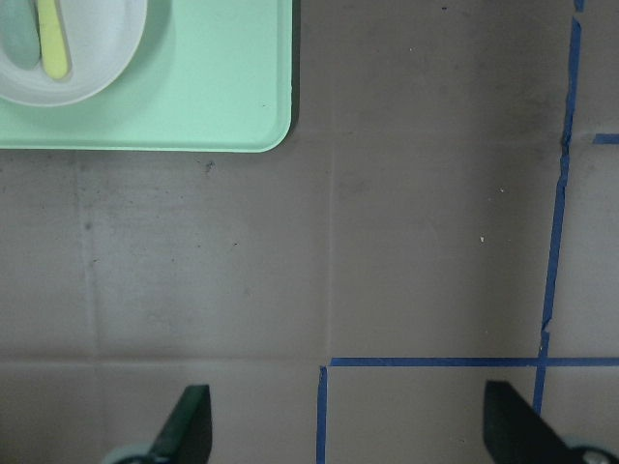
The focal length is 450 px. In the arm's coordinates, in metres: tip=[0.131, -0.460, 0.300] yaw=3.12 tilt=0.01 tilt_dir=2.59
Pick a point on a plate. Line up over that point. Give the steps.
Plate: pixel (103, 29)
Spot straight below the gripper: (321, 254)
Error right in the image ≈ -0.201 m
Error up in the image ≈ 0.220 m
Image right, in the arm's axes = (cos(yaw), sin(yaw)) = (cos(3.12), sin(3.12)) = (-1.000, 0.022)
Image up, in the arm's axes = (-sin(yaw), cos(yaw)) = (-0.022, -1.000)
Move = error right · image right + error up · image up = -0.201 · (-1.000, 0.022) + 0.220 · (-0.022, -1.000) = (0.196, -0.224) m
New position = tip + move = (0.131, -0.460) + (0.196, -0.224) = (0.327, -0.684) m
Length of the move = √(0.196² + (-0.224)²) = 0.298 m
Already lined up (within 0.02 m)? 0.298 ≥ 0.02, so no
